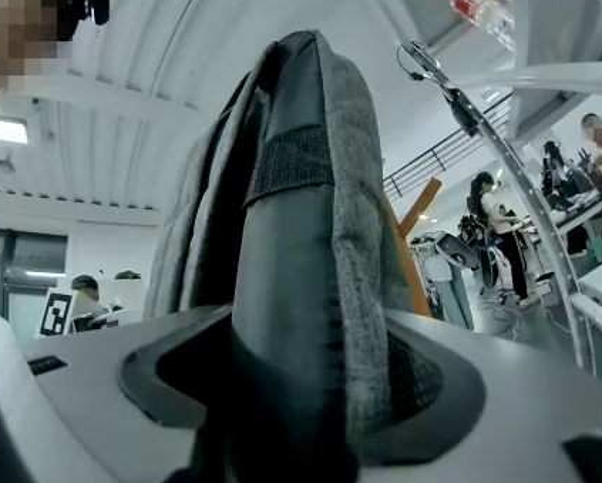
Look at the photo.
Q1. Could you estimate how far point (494, 121) is from the camera? (Unit: feet)
A1. Somewhere near 9.7 ft.

Q2. How far does point (165, 40) sit from point (488, 258)? (Unit: feet)
A2. roughly 10.7 ft

Q3. distance camera point (138, 234)
(Unit: feet)
A3. Approximately 8.6 ft.

Q4. how far is point (138, 234) from point (457, 287) in real life
(Unit: feet)
A4. The distance is about 12.7 ft.

Q5. What depth would a depth sensor at the camera report for point (488, 258)? (Unit: feet)
A5. It's roughly 5.9 ft from the lens.

Q6. Does point (470, 116) or point (457, 287) sit farther from the camera?
A6. Point (457, 287) is further.

Q7. Point (165, 40) and point (157, 144): which one is nearer to the camera?
A7. Point (165, 40) is nearer the lens.

